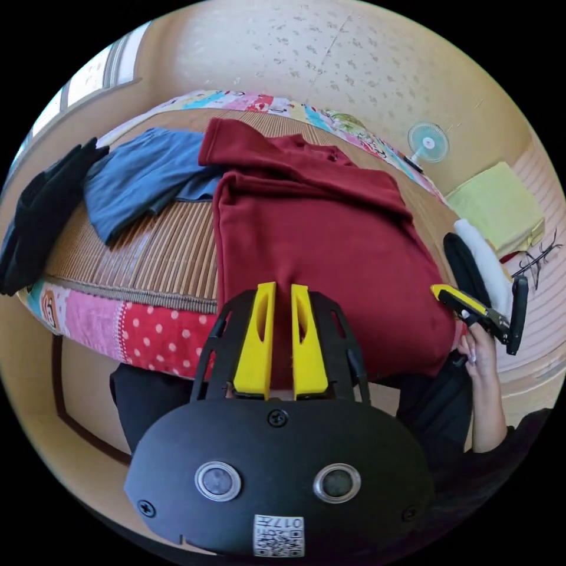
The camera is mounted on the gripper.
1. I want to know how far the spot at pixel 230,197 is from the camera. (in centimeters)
18.6 centimeters
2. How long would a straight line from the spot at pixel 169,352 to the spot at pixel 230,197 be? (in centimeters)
18.7 centimeters
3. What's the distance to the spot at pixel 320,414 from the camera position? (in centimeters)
4.7 centimeters
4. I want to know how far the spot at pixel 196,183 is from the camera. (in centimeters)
18.6 centimeters
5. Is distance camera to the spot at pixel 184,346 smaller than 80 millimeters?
no
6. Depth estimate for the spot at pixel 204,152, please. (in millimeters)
176 millimeters
